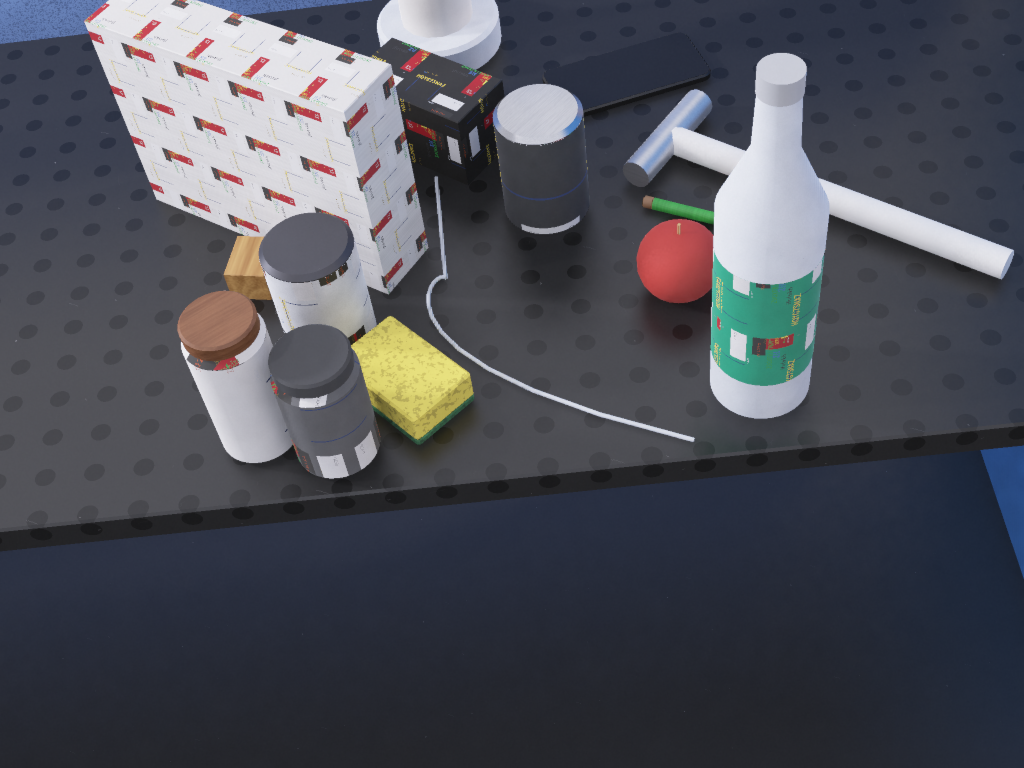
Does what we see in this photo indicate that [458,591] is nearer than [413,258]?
No

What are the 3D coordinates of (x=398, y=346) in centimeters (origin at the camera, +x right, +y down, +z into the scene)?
(-8.9, -2.9, 108.1)

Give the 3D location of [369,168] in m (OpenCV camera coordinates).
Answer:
(-0.110, -0.166, 1.063)

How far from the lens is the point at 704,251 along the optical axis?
1081 millimetres

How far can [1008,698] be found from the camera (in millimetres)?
1588

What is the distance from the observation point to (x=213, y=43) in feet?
3.52

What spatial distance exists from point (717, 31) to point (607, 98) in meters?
0.15

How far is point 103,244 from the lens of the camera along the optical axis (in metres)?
1.23

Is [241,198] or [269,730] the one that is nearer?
[241,198]

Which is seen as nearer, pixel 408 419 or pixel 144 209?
pixel 408 419

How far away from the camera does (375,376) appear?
3.490 ft

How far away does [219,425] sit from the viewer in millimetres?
1029

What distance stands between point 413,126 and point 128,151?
29.1 centimetres

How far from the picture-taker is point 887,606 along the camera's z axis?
1675mm

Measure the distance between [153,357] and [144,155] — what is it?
0.641 feet

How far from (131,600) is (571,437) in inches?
37.04

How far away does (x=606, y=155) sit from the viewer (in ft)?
4.08
